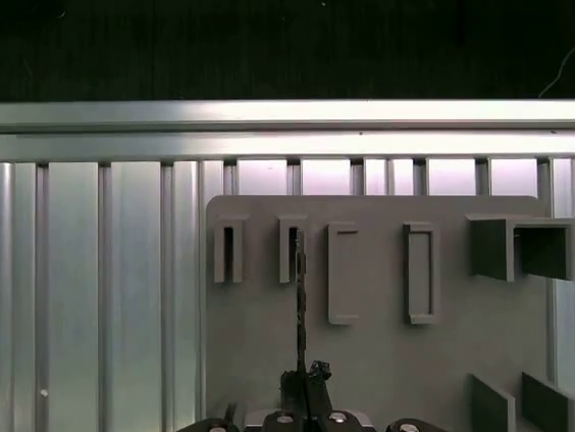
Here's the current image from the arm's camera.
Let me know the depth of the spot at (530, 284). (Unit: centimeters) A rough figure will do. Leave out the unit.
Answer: 25
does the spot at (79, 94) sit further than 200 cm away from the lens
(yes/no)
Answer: No.
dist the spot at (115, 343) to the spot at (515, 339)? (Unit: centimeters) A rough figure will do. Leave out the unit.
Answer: 25
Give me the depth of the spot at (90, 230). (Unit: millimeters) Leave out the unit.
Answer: 247
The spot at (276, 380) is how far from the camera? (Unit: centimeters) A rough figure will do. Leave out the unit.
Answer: 24
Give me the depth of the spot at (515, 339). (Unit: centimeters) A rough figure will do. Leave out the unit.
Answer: 25
